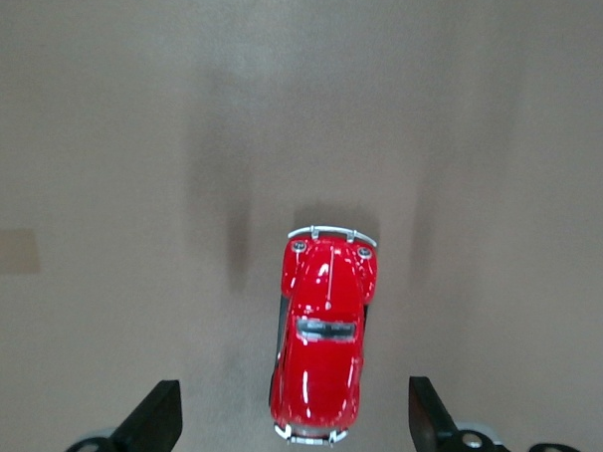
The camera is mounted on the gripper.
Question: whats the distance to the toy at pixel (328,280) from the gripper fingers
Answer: 0.047 metres

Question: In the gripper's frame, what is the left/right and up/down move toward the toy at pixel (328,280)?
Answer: 0.013 metres to the right / 0.045 metres up

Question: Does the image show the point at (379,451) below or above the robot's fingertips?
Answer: below

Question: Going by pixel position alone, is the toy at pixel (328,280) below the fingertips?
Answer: no

